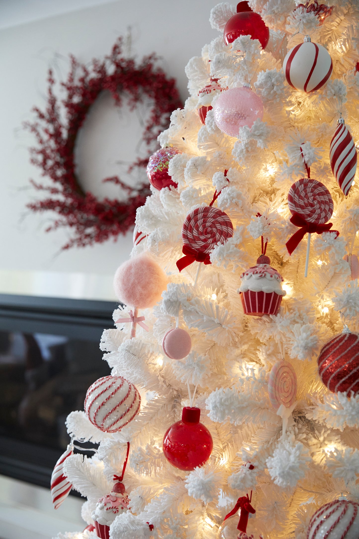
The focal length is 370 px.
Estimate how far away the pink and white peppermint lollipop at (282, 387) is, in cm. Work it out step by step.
Opposite edges: (283, 359), (283, 405)
True size ≈ 6.7 cm
Size in pixels = 405 − 359 = 46 px
Depth = focal length × true size / size in pixels = 370 × 6.7 / 46 = 53.9 cm
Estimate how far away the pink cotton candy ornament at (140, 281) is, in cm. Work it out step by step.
Opposite edges: (141, 253), (141, 308)
True size ≈ 10.1 cm
Size in pixels = 308 − 253 = 55 px
Depth = focal length × true size / size in pixels = 370 × 10.1 / 55 = 67.9 cm
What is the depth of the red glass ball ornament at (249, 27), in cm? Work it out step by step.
Opposite edges: (239, 2), (264, 49)
True size ≈ 9.1 cm
Size in pixels = √((264 − 239)² + (49 − 2)²) = 53 px
Depth = focal length × true size / size in pixels = 370 × 9.1 / 53 = 63.5 cm
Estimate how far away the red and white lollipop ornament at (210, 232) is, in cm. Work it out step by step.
Opposite edges: (181, 229), (233, 229)
True size ≈ 8.3 cm
Size in pixels = 233 − 181 = 52 px
Depth = focal length × true size / size in pixels = 370 × 8.3 / 52 = 59.1 cm
